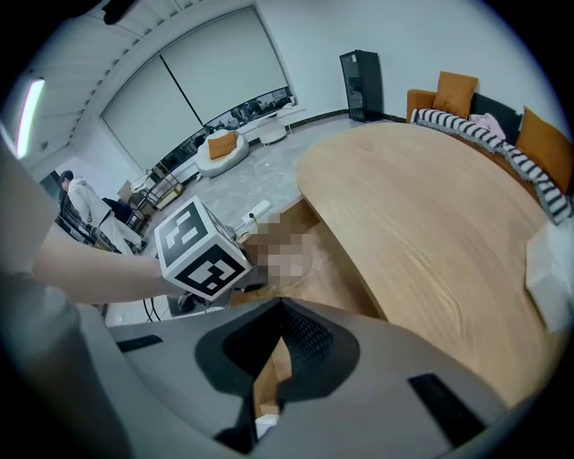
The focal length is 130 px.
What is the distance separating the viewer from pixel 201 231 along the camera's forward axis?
4.26 inches

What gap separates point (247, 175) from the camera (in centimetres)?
148.1

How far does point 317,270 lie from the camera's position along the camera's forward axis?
255 millimetres

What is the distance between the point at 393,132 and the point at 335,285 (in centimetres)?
41.5

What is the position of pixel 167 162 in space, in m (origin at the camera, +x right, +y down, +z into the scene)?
(-2.389, -1.436, 2.098)

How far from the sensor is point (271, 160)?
1502mm

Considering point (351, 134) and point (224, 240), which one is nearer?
point (224, 240)

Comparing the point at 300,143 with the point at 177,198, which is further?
the point at 177,198

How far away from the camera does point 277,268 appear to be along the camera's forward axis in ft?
0.992

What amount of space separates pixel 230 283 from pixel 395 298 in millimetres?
166

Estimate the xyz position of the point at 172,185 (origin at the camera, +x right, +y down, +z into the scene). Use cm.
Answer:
(-225.7, -96.6, 223.1)

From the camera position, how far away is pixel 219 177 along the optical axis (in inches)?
72.87

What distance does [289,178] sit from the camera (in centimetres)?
111.1

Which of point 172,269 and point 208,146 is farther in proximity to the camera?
point 208,146

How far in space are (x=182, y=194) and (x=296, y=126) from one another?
8.123 feet

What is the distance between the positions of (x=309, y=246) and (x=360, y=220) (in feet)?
0.502

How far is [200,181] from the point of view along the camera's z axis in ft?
6.985
